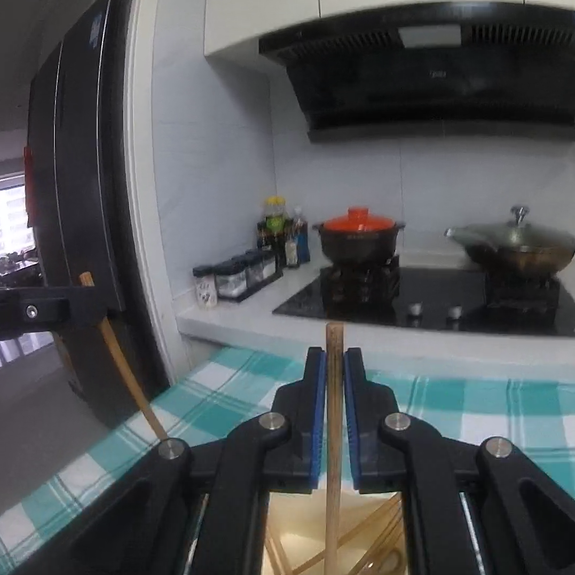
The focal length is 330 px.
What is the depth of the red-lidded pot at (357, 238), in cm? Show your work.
Actual size ≈ 19.8 cm
Opposite edges: (320, 235), (396, 235)
Size in pixels = 396 - 320 = 76 px
Depth = focal length · actual size / size in pixels = 330 · 19.8 / 76 = 86.0 cm
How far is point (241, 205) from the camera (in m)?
1.032
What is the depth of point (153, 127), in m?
0.663
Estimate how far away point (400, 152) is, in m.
1.025
